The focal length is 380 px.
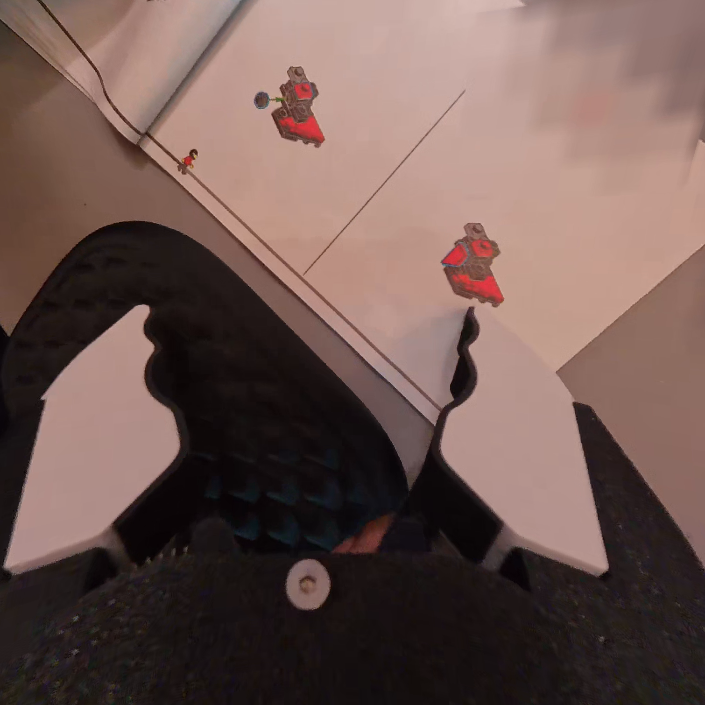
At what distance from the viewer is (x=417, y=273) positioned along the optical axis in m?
0.145

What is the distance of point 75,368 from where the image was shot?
3.39 inches

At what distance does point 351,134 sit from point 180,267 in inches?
3.30

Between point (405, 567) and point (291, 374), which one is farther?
point (291, 374)

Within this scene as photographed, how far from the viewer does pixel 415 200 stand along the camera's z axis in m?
0.140

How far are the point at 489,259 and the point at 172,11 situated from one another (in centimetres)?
15.7

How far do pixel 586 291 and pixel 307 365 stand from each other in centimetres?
10.3

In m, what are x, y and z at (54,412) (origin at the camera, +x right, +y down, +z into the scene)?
(-0.064, 0.013, 0.075)

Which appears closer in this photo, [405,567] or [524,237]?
[405,567]

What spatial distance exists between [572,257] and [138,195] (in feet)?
0.573

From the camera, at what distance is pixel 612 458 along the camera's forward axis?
78mm

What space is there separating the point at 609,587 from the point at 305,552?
11.4 cm

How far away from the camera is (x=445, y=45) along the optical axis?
130 millimetres

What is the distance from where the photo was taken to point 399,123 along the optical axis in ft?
0.446

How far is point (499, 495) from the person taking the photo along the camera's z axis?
0.069 meters

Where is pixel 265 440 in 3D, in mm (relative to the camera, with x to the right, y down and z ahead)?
(-34, 33, 144)

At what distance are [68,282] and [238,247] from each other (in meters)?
0.072

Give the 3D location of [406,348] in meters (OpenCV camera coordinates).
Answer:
(0.020, -0.003, 0.151)

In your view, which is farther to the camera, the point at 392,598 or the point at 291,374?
the point at 291,374

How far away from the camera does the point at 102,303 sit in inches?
5.63

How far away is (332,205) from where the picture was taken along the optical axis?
14.4cm
